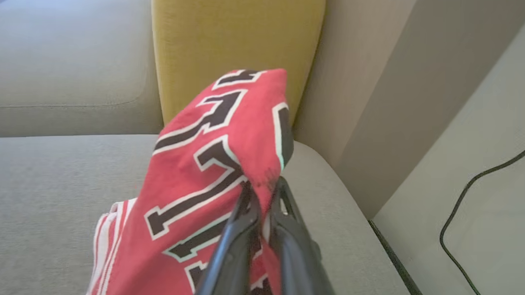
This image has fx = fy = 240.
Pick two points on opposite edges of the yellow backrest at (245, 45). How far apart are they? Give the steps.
True size ≈ 30.0 cm
Edge pixels: (154, 45), (316, 45)
Size in the image = 316 − 154 = 162 px
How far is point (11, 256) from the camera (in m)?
0.209
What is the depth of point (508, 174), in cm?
42.8
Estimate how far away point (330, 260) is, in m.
0.287
